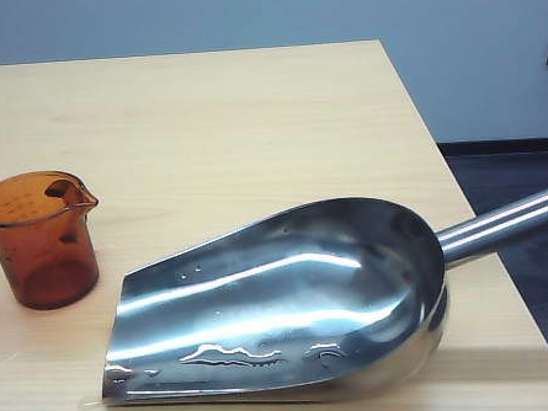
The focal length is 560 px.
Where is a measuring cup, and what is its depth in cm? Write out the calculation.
Pixel: (36, 247)
Endpoints: (17, 176), (82, 295)
Size in the image = √((82 - 17)² + (295 - 176)²) = 136 px
True size ≈ 7.9 cm
Depth = focal length × true size / size in the image = 560 × 7.9 / 136 = 32.5 cm
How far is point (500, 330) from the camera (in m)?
0.288
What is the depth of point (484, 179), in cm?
187.2
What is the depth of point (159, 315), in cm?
28.8
